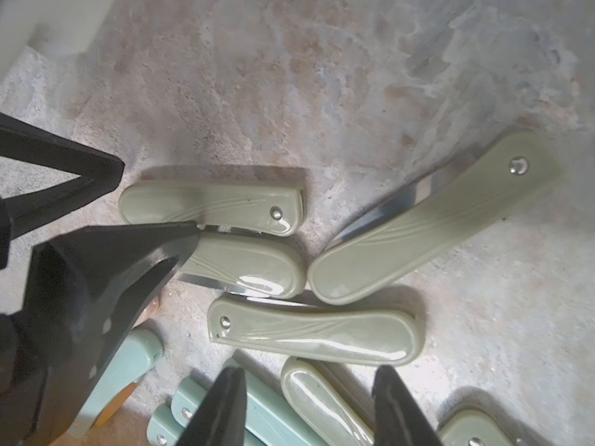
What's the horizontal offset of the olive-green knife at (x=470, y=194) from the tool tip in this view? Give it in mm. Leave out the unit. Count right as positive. 58
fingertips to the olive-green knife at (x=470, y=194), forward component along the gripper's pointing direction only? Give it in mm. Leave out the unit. 53
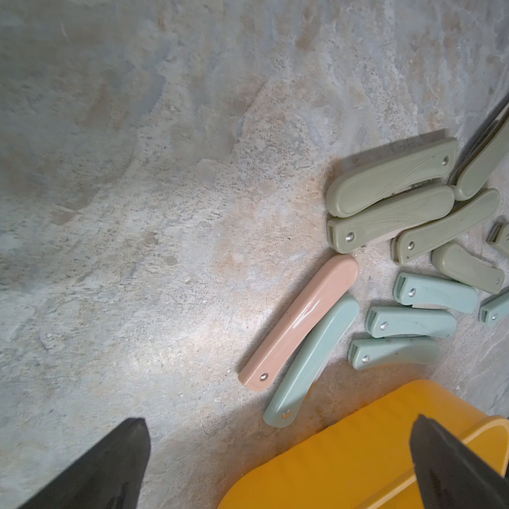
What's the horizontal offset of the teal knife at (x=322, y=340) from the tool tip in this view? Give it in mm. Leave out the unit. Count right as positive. 26
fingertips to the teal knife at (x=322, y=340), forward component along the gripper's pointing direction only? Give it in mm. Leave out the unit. 81
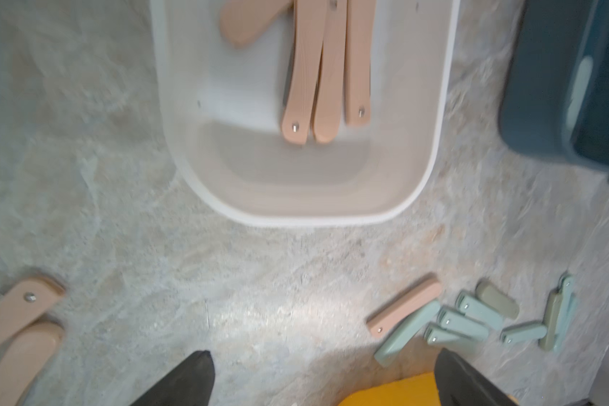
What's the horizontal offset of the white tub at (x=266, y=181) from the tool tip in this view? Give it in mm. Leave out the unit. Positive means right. -46
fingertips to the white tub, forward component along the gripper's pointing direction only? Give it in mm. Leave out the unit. 117
